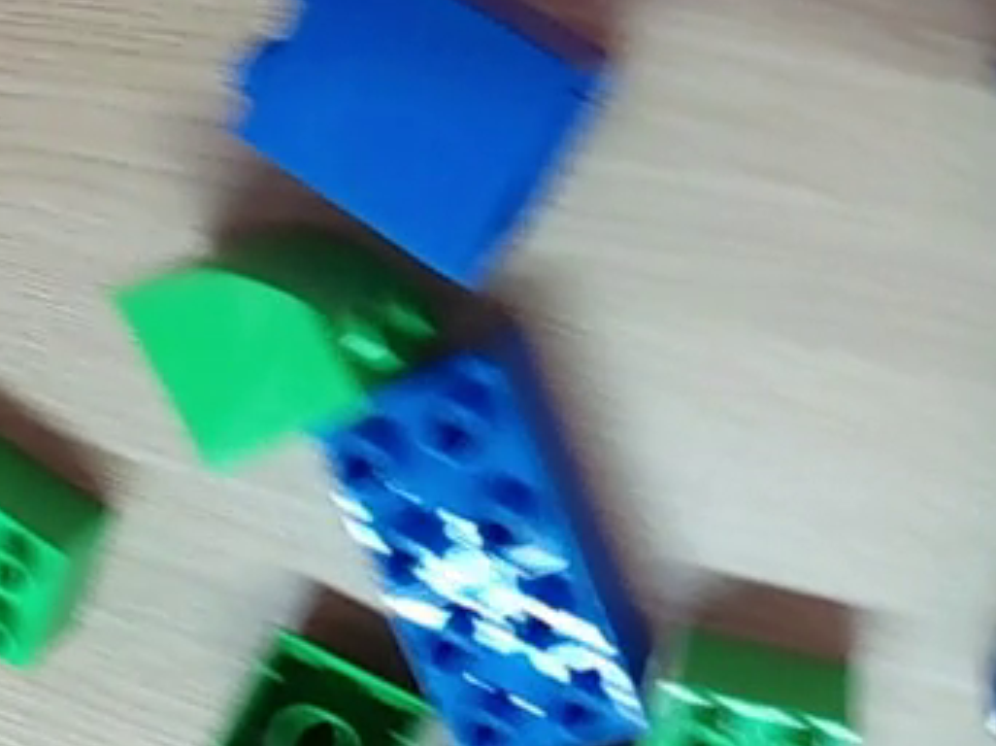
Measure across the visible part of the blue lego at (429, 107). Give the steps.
Physical span ~ 3.8 cm
Edges: (296, 30), (548, 177)
Span in pixels = sqrt((548 - 296)**2 + (177 - 30)**2) = 292 px
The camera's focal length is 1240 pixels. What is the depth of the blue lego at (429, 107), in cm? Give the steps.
Depth = focal length * physical span / span in pixels = 1240 * 3.8 / 292 = 16.1 cm
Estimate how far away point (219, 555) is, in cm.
22.3
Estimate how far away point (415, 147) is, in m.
0.156
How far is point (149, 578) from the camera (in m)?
0.231
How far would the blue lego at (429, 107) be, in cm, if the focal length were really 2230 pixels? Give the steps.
Depth = focal length * physical span / span in pixels = 2230 * 3.8 / 292 = 29.0 cm
